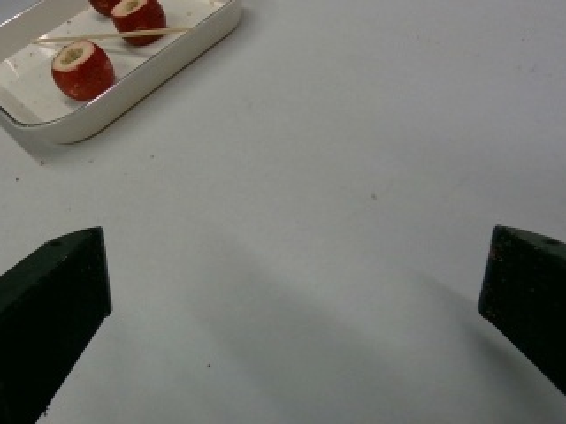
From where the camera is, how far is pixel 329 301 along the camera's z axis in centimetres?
11.7

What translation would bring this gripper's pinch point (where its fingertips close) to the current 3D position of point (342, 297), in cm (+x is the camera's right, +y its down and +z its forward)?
(1.6, 1.9, 0.4)

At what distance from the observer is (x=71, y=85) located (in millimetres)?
190

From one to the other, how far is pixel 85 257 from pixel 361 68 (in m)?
0.149

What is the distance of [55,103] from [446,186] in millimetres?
202

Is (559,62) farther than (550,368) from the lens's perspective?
Yes

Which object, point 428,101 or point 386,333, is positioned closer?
point 386,333

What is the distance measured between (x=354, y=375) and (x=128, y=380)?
66 mm

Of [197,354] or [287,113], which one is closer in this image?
[197,354]

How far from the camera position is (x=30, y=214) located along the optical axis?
0.161 metres

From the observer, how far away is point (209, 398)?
0.346ft

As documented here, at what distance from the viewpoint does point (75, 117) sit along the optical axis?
169 mm

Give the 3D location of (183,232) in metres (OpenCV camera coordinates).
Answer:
(-0.037, 0.008, 0.141)

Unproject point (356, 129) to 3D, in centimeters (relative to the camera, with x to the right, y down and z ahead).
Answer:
(2.9, -3.3, 15.7)

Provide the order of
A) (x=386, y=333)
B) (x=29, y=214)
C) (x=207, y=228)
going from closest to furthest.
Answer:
1. (x=386, y=333)
2. (x=207, y=228)
3. (x=29, y=214)

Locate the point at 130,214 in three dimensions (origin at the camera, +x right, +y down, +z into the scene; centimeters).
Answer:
(-6.2, 0.1, 15.1)

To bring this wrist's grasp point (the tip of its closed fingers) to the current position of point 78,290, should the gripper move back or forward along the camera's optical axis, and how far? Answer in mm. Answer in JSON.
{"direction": "back", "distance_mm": 39}

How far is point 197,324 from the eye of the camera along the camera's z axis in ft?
0.391

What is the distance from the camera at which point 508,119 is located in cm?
14.7

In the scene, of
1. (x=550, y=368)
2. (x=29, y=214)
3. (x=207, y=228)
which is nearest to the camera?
(x=550, y=368)

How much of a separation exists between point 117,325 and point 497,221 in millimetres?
126

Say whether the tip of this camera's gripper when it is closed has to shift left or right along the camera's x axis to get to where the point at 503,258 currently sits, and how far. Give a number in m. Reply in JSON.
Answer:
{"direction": "right", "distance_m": 0.044}

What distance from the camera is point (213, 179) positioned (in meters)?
0.155

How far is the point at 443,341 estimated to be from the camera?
105mm

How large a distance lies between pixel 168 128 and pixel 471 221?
0.133 metres

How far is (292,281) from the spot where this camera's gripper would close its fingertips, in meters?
0.018

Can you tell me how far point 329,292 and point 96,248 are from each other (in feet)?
0.223
